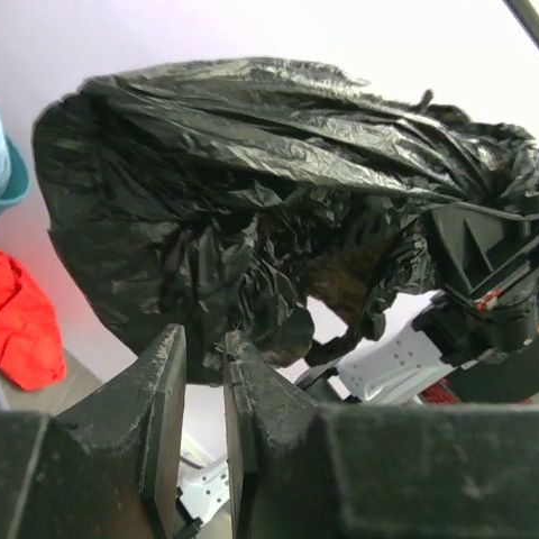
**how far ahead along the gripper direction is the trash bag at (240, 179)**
81 millimeters.

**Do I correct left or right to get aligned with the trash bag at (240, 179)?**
Right.

